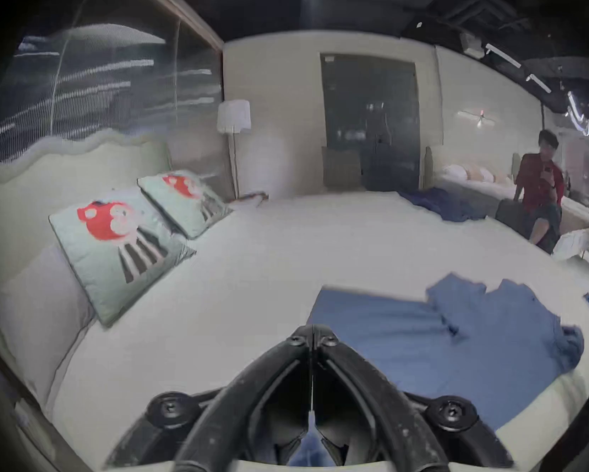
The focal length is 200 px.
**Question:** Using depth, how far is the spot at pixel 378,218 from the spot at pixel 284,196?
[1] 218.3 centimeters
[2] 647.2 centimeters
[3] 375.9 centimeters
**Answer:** 1

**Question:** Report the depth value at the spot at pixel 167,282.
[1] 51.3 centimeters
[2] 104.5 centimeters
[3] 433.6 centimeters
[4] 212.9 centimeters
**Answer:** 1

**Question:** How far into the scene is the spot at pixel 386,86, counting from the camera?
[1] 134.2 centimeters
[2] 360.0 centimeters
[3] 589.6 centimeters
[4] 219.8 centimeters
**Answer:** 4

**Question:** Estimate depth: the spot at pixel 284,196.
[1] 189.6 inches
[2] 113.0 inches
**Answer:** 2

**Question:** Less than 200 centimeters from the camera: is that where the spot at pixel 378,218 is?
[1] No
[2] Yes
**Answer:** 2

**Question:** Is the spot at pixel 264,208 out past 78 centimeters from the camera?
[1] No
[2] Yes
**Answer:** 2

